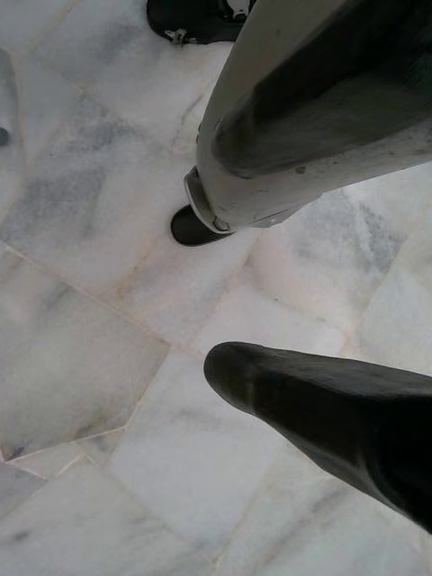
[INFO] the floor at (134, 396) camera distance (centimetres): 63.0
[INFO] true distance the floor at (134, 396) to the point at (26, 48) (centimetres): 57.2
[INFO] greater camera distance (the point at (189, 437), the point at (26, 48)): point at (189, 437)
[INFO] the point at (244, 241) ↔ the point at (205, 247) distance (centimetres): 6.7
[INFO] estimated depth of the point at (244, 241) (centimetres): 62.6
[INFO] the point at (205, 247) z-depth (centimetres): 61.8
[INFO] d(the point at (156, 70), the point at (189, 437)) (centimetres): 62.1
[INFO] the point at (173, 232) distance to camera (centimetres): 60.4
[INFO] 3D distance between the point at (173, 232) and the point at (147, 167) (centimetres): 11.2
